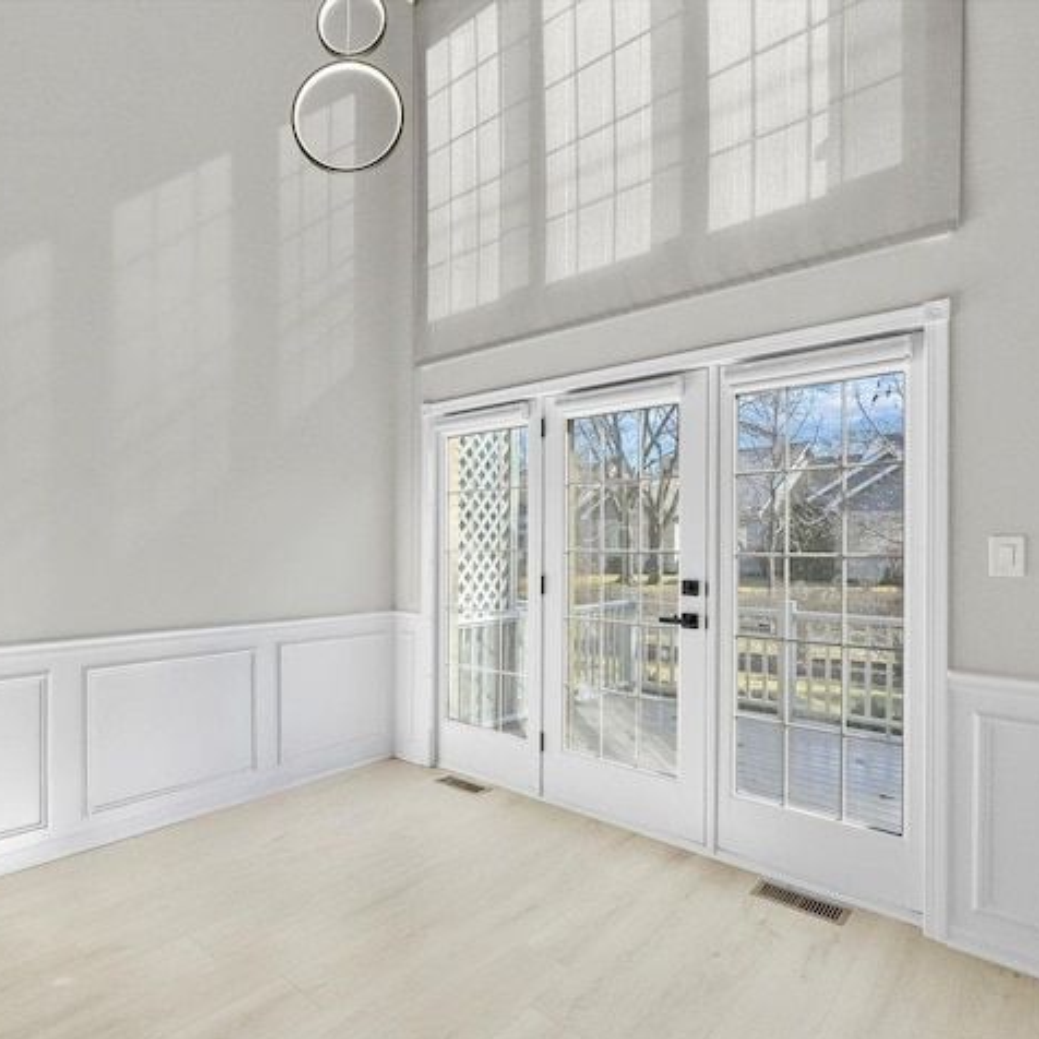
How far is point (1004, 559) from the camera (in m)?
2.34
